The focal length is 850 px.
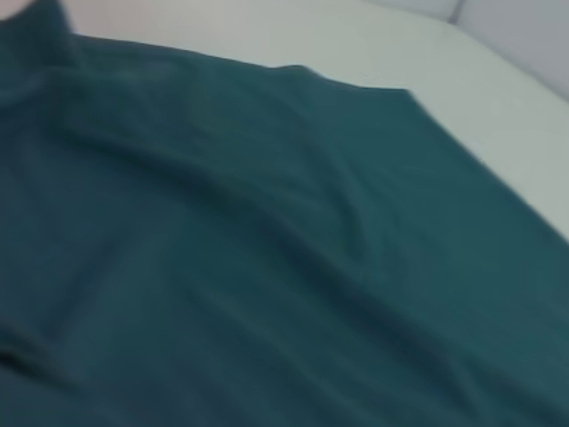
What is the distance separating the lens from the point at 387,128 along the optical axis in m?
0.676

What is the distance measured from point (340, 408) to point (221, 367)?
2.00 inches

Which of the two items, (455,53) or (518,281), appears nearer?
(518,281)

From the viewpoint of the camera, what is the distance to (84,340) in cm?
33.0

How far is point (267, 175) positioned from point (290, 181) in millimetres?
16

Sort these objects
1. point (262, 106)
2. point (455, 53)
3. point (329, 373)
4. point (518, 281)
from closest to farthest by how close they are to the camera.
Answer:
point (329, 373), point (518, 281), point (262, 106), point (455, 53)

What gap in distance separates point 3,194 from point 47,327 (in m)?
0.096

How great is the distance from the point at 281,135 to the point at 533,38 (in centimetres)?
61.2

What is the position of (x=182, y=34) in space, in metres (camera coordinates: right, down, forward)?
(-0.083, -0.148, 0.700)

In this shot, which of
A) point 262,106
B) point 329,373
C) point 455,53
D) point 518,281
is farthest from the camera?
point 455,53

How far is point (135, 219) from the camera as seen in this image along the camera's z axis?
16.56 inches

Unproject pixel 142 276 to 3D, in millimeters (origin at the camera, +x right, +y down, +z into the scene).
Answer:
(-63, 28, 382)

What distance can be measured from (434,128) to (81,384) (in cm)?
47.7

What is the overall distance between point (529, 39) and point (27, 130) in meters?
0.789

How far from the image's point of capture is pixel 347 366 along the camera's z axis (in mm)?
375

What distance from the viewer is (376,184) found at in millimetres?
570

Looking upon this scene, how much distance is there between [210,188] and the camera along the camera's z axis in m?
0.467

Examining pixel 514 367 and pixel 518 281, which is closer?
pixel 514 367

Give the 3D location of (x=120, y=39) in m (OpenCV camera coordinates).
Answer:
(-0.120, -0.128, 0.633)

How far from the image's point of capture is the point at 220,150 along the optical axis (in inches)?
20.50

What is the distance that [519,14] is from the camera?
1091mm

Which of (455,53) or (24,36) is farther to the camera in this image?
(455,53)

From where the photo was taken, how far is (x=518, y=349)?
44.2 centimetres
